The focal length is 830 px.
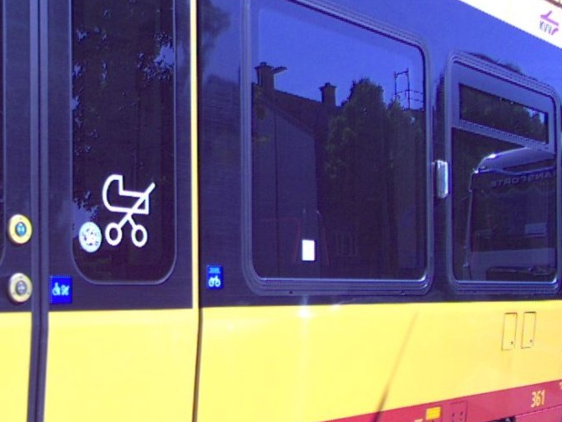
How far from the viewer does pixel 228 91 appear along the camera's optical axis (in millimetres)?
6728

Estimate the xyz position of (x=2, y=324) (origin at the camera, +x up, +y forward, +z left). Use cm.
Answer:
(-33, 244, 84)

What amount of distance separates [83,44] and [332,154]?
1.46 metres

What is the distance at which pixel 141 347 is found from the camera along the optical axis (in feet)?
9.56

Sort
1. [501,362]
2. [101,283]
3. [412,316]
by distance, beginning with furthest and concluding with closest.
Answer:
[501,362], [412,316], [101,283]

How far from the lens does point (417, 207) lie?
5786 millimetres

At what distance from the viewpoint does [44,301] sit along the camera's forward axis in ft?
8.37

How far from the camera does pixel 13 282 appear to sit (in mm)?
2496

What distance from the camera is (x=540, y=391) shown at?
588cm

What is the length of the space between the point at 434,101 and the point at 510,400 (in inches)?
74.8

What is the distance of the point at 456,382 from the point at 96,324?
2.62 m

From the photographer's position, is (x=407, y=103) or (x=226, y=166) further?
(x=226, y=166)

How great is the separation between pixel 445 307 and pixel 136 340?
7.31 ft

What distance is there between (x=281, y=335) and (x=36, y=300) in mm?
1282

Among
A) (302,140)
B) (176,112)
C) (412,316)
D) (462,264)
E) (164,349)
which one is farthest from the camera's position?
(176,112)

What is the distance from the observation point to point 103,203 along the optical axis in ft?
10.9

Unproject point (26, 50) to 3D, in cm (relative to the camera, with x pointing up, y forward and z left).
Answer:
(48, 247, 76)

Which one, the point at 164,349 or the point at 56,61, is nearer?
the point at 56,61

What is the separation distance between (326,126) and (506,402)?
2273 millimetres

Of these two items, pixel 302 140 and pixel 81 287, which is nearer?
pixel 81 287

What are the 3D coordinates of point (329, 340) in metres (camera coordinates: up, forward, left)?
(-0.56, 3.83, -0.21)

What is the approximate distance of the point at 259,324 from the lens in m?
3.42

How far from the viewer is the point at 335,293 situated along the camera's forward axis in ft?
12.6
